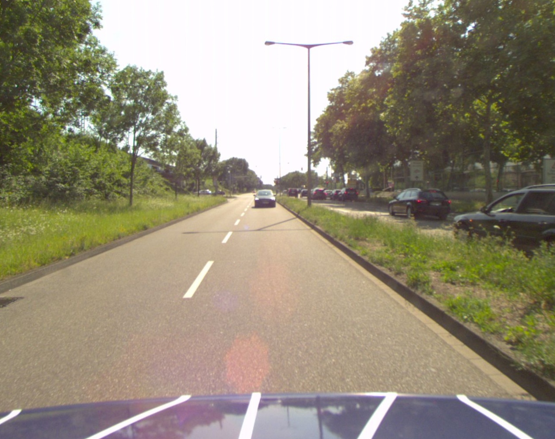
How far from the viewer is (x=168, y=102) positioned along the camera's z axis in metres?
23.9

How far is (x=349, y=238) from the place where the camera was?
34.0 ft

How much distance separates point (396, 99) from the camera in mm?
27083

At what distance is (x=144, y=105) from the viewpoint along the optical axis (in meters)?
24.3

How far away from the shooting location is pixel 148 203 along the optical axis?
1131 inches

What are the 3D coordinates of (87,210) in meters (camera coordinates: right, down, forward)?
(-9.34, -0.43, 19.05)

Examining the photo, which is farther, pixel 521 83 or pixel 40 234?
pixel 521 83

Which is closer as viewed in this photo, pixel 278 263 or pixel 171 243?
pixel 278 263

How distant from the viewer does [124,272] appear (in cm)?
834

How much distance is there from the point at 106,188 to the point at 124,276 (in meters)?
21.7

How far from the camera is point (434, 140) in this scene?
31.6 meters

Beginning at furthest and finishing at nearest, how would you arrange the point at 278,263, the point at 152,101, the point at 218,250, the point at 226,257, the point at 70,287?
the point at 152,101
the point at 218,250
the point at 226,257
the point at 278,263
the point at 70,287

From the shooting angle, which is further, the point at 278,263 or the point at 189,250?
the point at 189,250

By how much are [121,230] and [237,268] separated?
660 cm

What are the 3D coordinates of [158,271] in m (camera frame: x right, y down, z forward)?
(-2.55, 1.08, 8.41)

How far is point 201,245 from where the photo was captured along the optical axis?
12.0 meters

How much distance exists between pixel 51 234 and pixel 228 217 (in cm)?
1280

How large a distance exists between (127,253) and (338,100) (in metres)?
48.9

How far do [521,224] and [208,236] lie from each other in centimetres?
971

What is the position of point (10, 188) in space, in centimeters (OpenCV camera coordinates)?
(-1222, -144, 1752)

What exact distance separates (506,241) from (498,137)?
26.5 m

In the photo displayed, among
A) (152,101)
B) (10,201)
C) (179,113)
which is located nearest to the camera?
(10,201)

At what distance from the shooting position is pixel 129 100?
25.5 meters
